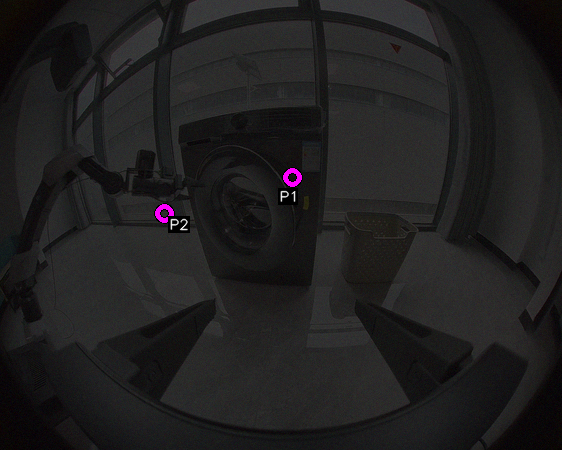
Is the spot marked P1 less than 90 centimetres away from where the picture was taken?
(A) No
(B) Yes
(B) Yes
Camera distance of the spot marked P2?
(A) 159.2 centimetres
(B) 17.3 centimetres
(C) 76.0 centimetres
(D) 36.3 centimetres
(A) 159.2 centimetres
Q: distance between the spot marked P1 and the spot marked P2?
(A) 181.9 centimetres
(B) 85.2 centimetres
(A) 181.9 centimetres
